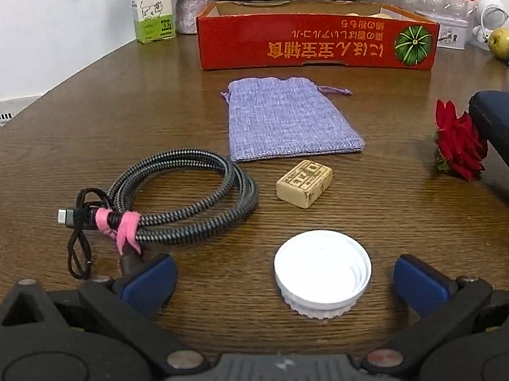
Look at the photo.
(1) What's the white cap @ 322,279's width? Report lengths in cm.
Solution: 4.1 centimetres
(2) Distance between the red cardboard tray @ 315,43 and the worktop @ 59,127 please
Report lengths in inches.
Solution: 12.5 inches
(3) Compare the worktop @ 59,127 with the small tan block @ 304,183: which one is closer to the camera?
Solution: The small tan block
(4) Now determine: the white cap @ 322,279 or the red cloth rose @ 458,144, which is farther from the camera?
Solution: The red cloth rose
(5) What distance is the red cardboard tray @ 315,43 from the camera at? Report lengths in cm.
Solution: 40.8 centimetres
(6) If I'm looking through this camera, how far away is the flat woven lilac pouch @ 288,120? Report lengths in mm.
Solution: 282 millimetres
